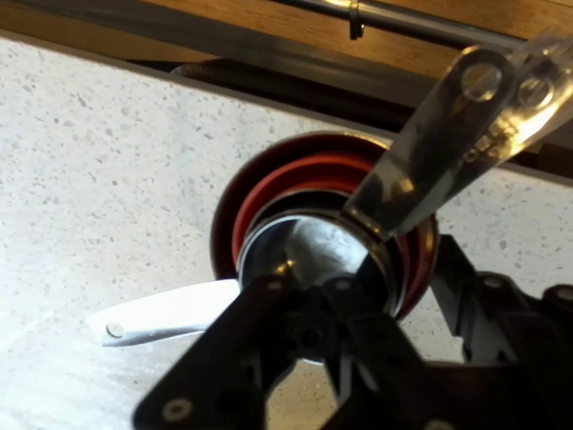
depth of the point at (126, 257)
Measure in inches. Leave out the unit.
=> 10.6
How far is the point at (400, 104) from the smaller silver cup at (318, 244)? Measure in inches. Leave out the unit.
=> 5.5
